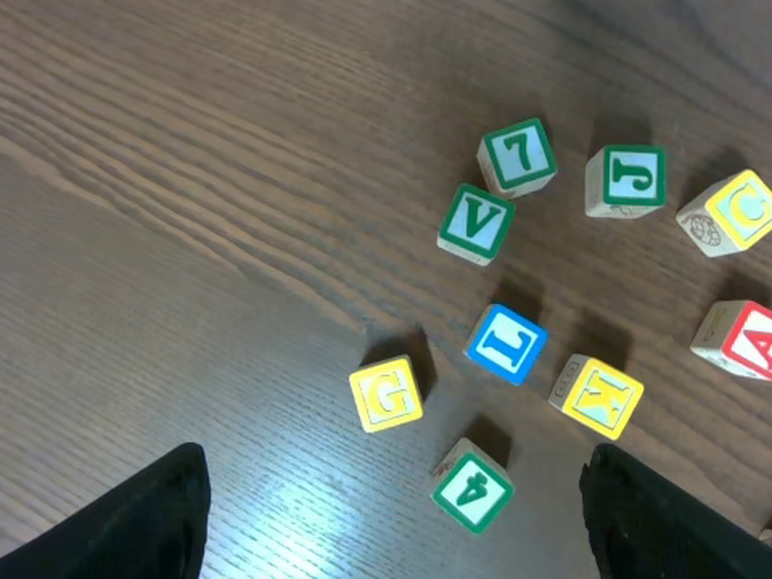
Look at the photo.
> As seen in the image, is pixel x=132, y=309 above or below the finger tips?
Above
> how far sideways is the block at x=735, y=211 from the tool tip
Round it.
Right: 17cm
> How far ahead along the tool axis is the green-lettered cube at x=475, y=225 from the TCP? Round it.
About 17cm
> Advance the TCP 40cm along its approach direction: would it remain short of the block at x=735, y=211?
No
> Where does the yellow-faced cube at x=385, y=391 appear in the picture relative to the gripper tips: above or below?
Above
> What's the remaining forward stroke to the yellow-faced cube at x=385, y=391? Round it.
About 14cm
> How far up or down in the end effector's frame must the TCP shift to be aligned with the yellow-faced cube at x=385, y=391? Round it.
Down: 8cm
